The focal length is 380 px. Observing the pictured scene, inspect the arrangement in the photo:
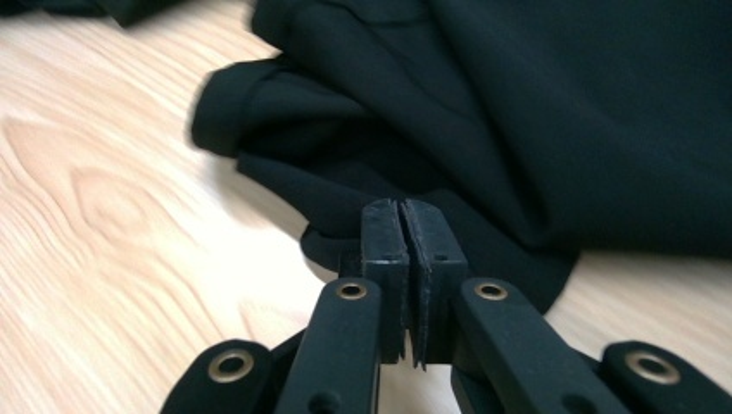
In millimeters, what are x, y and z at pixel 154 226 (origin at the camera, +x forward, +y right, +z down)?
(145, -82, 8)

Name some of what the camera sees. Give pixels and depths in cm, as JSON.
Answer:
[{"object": "hem", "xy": [518, 259], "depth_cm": 11.9}]

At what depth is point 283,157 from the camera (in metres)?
0.152

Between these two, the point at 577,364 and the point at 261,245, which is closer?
the point at 577,364

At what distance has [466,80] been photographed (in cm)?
16.9

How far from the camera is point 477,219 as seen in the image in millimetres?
133

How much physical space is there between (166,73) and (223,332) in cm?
14.1

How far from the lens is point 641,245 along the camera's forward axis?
11.5cm

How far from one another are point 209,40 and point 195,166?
0.298ft

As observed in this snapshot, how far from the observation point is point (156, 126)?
0.172 m

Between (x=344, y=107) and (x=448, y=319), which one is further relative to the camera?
(x=344, y=107)

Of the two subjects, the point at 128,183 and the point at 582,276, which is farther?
the point at 128,183

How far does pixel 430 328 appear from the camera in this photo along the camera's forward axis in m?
0.080

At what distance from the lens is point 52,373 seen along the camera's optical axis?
11.8 cm

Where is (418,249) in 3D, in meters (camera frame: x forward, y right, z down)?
(0.084, 0.012, 0.010)

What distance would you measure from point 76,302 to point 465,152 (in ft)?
0.491

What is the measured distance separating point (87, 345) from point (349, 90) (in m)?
0.132

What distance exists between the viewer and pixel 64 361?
0.120 m
